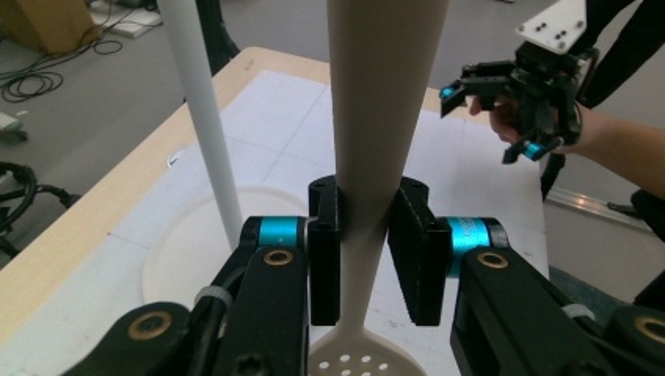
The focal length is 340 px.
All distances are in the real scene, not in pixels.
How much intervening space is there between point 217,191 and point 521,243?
0.37 meters

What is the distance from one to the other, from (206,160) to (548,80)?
359 mm

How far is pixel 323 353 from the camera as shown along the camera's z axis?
170 millimetres

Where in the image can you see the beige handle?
(374, 149)

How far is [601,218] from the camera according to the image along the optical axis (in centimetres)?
124.2

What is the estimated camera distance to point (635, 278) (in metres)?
1.09

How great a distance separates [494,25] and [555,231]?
5.990 feet

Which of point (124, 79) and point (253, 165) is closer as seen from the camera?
point (253, 165)

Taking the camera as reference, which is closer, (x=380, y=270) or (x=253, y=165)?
(x=380, y=270)

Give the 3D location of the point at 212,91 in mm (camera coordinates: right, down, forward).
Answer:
(-71, -58, 204)

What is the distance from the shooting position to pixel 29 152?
1348 mm

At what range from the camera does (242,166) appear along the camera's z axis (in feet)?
1.58

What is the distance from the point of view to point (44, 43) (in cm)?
175.7

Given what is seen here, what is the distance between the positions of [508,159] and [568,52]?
0.13 meters

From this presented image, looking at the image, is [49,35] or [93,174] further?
[49,35]

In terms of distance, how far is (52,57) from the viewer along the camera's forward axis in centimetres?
181.1

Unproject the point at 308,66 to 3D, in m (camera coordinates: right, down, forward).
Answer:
(-0.047, -0.249, 0.699)

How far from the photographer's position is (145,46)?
1.95 meters
